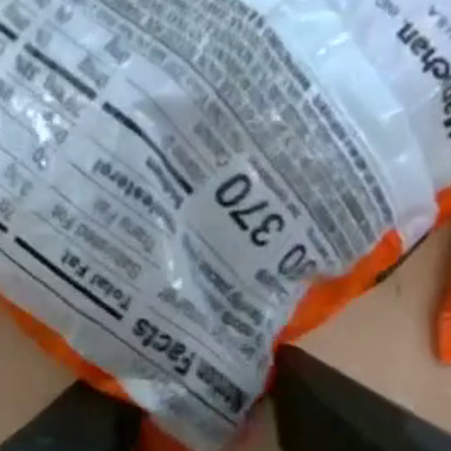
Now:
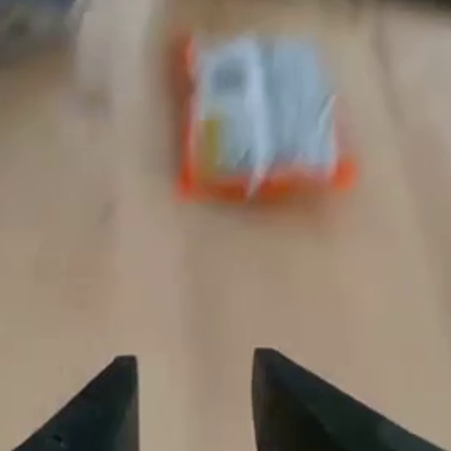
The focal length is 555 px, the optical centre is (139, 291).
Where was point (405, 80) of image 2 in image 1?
out of view
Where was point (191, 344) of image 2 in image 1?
out of view
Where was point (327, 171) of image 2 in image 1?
out of view
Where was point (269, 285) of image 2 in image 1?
out of view
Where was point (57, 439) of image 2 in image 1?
on the gripper
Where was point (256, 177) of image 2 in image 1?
out of view
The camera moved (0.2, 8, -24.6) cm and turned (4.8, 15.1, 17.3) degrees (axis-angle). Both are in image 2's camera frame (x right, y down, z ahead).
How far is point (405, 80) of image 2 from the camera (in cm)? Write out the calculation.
Match in image 1: out of view, so can't triangulate
Depth by eye ~ 47.3 cm
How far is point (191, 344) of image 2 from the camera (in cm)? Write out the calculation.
Match in image 1: out of view, so can't triangulate
Depth by eye ~ 33.4 cm
